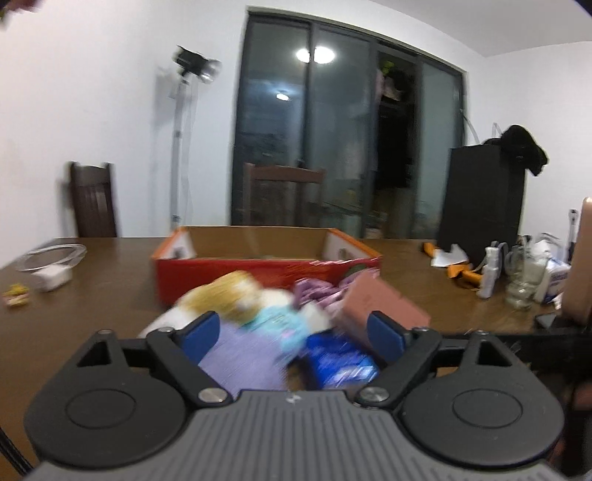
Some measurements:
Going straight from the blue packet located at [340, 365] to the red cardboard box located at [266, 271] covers 0.177 m.
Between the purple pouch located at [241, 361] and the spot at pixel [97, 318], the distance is 0.235 m.
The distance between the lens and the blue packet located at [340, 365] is 0.227 m.
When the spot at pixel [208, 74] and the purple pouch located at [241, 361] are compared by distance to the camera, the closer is the purple pouch located at [241, 361].
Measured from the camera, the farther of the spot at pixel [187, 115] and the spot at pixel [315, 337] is the spot at pixel [187, 115].
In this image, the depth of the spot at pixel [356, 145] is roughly 2.180 m.
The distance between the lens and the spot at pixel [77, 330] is 0.251 m.
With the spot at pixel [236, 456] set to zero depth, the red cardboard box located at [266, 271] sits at 0.328 m.
